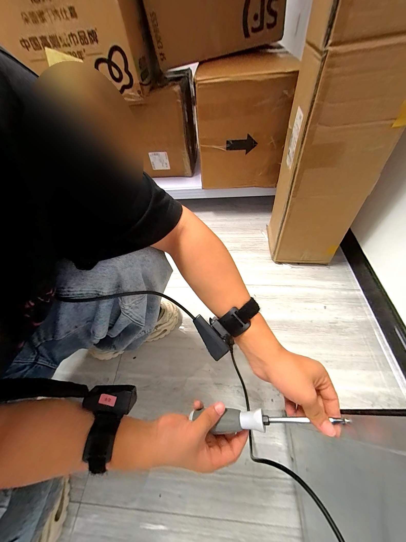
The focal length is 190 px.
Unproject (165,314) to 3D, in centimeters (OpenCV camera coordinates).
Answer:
(-11.4, 13.1, 59.4)

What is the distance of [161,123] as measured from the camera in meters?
0.75

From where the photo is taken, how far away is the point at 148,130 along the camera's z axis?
0.77m

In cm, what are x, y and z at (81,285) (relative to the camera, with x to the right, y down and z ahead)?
(-16.3, 1.9, 26.1)

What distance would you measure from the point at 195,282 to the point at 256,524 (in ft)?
1.68

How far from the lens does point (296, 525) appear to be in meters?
0.38

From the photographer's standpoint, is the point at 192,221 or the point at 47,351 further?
the point at 47,351

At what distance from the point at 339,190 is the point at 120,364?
2.502ft

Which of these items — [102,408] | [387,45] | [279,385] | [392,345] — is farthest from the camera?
[392,345]

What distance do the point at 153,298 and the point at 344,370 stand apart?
541 millimetres

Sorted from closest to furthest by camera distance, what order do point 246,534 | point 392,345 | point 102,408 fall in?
point 102,408
point 246,534
point 392,345

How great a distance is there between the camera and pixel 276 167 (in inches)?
28.75

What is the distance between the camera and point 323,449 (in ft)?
1.35

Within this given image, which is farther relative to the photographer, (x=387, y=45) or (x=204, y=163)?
(x=204, y=163)

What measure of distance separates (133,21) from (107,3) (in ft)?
0.25

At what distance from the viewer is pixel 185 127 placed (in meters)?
0.77

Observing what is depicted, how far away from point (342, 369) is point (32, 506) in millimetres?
697

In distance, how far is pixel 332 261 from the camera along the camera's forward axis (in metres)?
0.74

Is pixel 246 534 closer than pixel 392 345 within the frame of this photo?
Yes

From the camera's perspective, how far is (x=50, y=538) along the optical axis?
14.85 inches

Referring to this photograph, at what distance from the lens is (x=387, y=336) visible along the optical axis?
568 millimetres

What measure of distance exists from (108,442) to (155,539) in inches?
12.95

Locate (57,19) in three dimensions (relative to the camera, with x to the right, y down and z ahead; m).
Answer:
(-0.374, -0.645, 0.498)
